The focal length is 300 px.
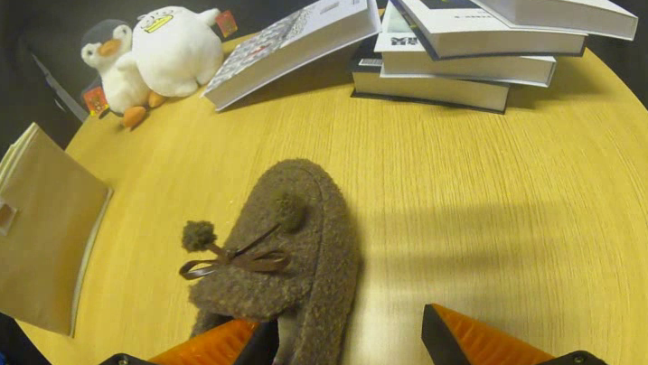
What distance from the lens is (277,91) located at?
0.375 m

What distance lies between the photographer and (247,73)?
322 mm

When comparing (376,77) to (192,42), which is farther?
(192,42)

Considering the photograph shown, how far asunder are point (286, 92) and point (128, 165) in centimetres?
27.7

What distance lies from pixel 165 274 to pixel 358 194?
214mm

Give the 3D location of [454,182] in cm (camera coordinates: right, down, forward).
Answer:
(10.8, -0.1, 23.0)

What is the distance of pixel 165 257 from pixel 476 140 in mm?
337

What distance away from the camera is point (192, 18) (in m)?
0.393

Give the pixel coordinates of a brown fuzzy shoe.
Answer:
(296, 266)

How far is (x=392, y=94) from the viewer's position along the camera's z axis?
0.299 metres

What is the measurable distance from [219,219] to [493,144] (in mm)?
274

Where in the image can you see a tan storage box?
(34, 230)

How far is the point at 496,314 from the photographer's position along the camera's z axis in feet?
0.518

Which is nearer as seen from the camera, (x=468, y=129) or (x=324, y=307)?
(x=324, y=307)

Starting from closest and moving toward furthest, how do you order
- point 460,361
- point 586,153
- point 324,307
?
point 460,361
point 324,307
point 586,153

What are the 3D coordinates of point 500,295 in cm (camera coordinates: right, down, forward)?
(12.1, 9.0, 16.5)

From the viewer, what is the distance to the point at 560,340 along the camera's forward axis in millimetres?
128

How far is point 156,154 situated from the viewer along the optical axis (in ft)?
1.255

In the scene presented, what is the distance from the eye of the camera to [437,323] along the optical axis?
0.118m
